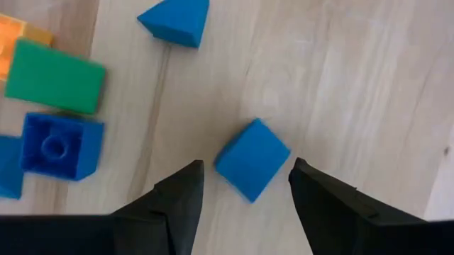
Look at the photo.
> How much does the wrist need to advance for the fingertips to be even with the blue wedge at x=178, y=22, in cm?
About 3.2 centimeters.
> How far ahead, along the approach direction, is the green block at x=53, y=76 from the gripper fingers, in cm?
About 2.4 centimeters, forward only.
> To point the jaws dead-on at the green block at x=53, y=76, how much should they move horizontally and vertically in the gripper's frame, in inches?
The gripper should go 4.0 inches to the left and 1.5 inches up.
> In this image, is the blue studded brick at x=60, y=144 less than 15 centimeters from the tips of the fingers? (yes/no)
yes
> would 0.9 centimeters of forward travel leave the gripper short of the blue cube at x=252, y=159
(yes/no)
yes
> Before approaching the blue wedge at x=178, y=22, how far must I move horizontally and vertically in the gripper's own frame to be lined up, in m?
In gripper coordinates, pointing the fingers straight at the blue wedge at x=178, y=22 calls for a shift of 0.035 meters to the left and 0.065 meters up.
